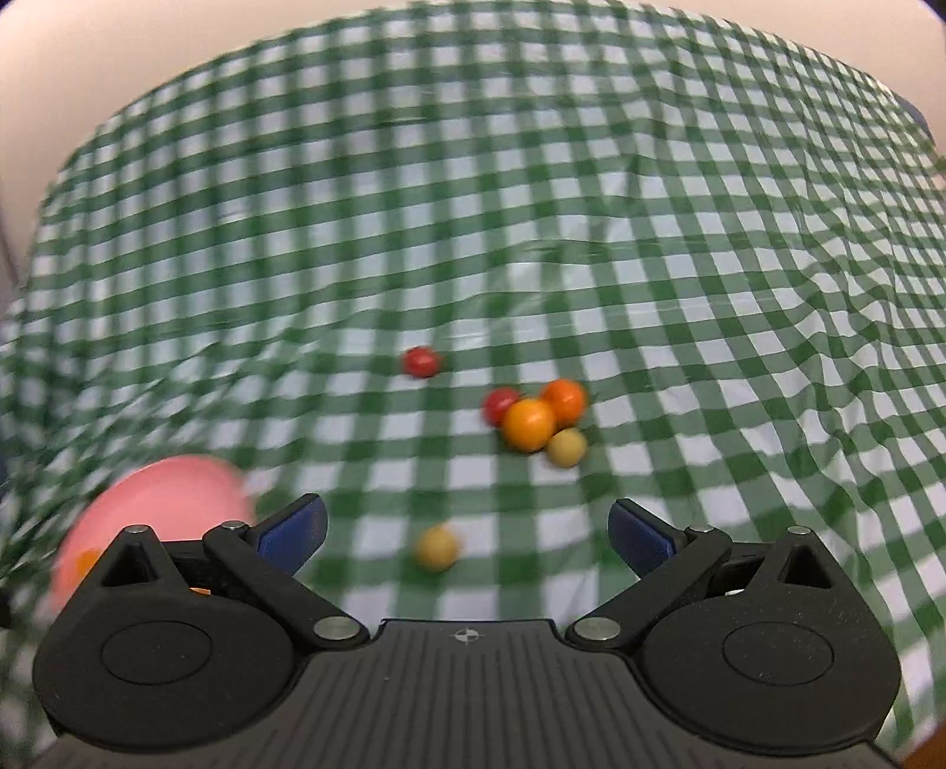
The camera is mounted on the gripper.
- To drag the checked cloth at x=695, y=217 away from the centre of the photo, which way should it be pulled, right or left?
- right
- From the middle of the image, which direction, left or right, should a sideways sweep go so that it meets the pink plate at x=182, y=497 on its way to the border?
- left
